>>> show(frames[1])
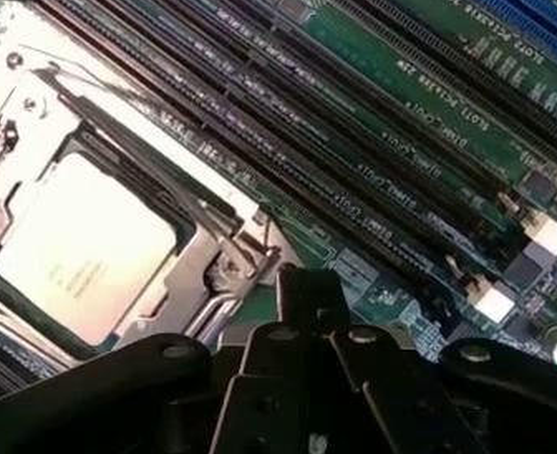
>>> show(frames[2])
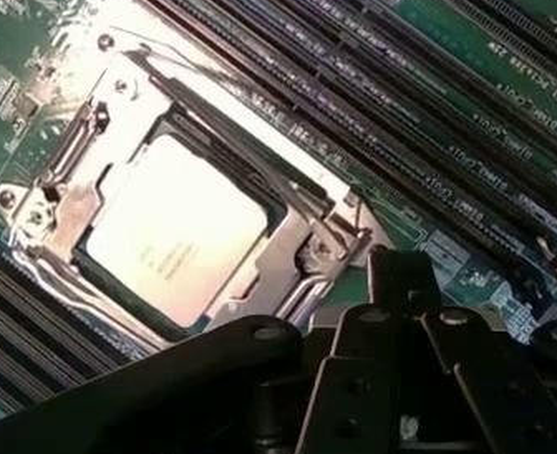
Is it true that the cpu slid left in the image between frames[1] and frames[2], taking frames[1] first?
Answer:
no
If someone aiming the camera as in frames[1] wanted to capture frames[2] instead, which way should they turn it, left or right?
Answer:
left
